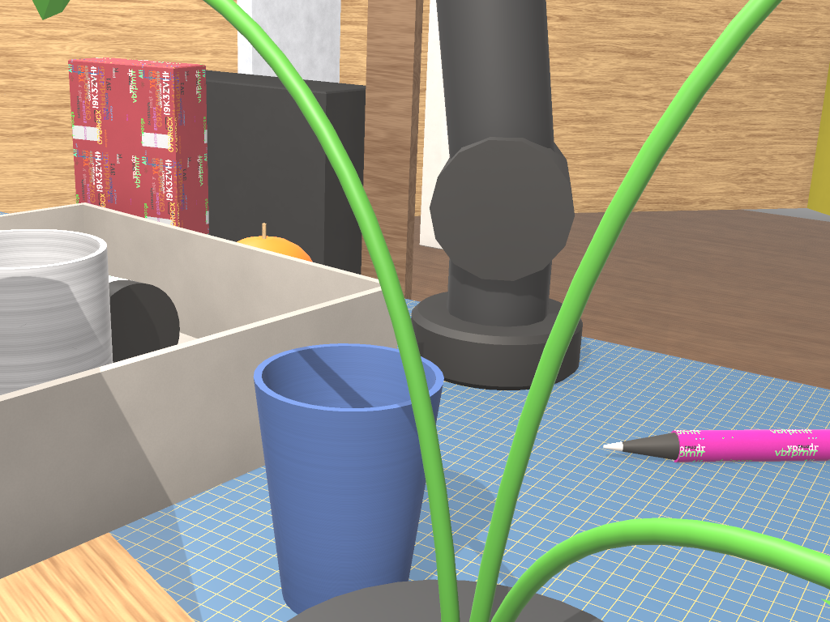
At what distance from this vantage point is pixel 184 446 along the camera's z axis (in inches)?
18.69

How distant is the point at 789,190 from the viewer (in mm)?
4662

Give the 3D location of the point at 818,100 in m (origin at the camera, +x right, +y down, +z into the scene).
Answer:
(1.789, -0.937, 4.563)

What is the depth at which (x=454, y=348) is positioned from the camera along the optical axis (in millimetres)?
629

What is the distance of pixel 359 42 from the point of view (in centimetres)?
393.4

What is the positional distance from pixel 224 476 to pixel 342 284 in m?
0.145

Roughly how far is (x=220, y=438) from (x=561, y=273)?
2.994 m

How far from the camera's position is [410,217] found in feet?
8.164

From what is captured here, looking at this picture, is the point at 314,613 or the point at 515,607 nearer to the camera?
the point at 515,607

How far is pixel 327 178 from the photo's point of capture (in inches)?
96.28

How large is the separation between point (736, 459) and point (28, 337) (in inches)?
14.05

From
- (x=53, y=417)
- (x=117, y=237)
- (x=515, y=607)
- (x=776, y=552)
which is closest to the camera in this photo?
(x=776, y=552)

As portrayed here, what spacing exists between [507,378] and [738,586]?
224 millimetres

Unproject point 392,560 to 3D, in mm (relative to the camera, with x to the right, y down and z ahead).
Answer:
(-8, 94, 388)

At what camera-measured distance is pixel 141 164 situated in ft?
2.383

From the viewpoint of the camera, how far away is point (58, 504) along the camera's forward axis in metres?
0.427

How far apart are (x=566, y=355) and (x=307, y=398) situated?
0.864ft

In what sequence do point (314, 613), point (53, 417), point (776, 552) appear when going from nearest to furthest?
point (776, 552) < point (314, 613) < point (53, 417)

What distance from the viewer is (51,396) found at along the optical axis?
0.413m

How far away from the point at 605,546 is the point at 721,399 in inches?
19.48

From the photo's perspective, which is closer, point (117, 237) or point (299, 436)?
point (299, 436)

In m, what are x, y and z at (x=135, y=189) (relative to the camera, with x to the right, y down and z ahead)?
(-0.199, -0.087, 0.734)
